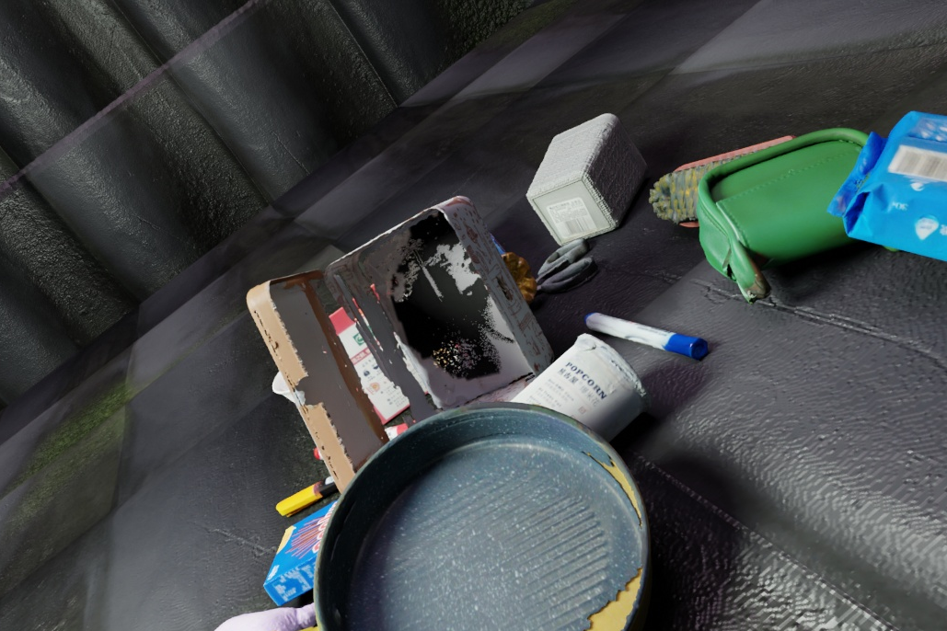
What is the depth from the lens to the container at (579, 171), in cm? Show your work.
Opposite edges: (536, 213), (637, 149)
Actual size parallel to the image plane ≈ 13.2 cm
Size in pixels = sqrt((637 - 536)^2 + (213 - 149)^2) = 120 px
Focal length ≈ 840 px
Distance = focal length * actual size / size in pixels = 840 * 13.2 / 120 = 92.4 cm
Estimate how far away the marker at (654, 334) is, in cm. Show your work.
Opposite edges: (585, 317), (708, 351)
Actual size parallel to the image plane ≈ 10.3 cm
Size in pixels = sqrt((708 - 585)^2 + (351 - 317)^2) = 128 px
Distance = focal length * actual size / size in pixels = 840 * 10.3 / 128 = 67.6 cm
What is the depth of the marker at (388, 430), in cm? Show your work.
Opposite edges: (313, 454), (408, 428)
Actual size parallel to the image plane ≈ 9.6 cm
Size in pixels = sqrt((408 - 313)^2 + (454 - 428)^2) = 98 px
Distance = focal length * actual size / size in pixels = 840 * 9.6 / 98 = 82.3 cm
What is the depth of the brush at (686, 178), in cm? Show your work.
Opposite edges: (688, 227), (789, 135)
Actual size parallel to the image plane ≈ 12.1 cm
Size in pixels = sqrt((789 - 688)^2 + (227 - 135)^2) = 137 px
Distance = focal length * actual size / size in pixels = 840 * 12.1 / 137 = 74.2 cm
